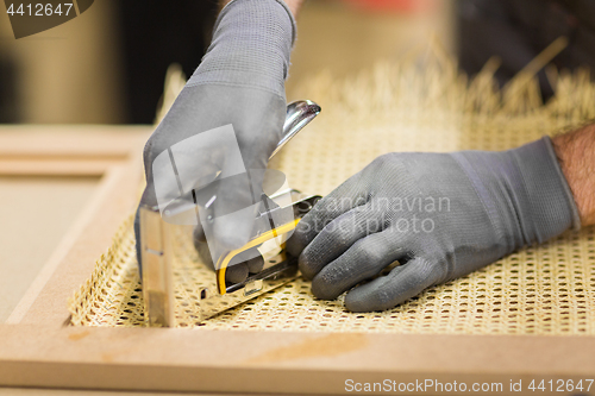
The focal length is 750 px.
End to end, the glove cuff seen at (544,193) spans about 7.4 centimetres.
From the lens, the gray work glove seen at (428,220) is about 53.2 centimetres away.
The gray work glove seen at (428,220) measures 9.4 centimetres across.
